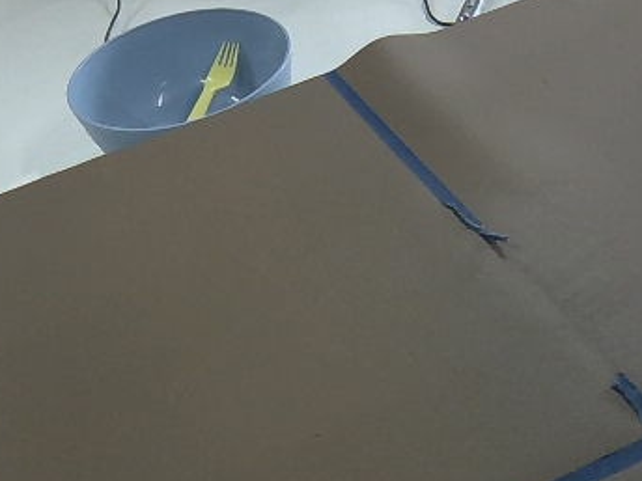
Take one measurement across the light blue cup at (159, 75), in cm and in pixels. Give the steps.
True size ≈ 19.6 cm
Edges: (73, 109), (284, 28)
Apparent size = √((284 − 73)² + (109 − 28)²) = 226 px
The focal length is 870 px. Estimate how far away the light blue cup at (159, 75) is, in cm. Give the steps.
Distance from the camera = focal length × true size ÷ apparent size = 870 × 19.6 ÷ 226 = 75.5 cm
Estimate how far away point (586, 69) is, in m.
0.61
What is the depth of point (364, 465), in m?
0.41
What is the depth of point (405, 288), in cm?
49.4
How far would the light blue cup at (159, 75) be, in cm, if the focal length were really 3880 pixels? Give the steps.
Distance from the camera = focal length × true size ÷ apparent size = 3880 × 19.6 ÷ 226 = 336.5 cm
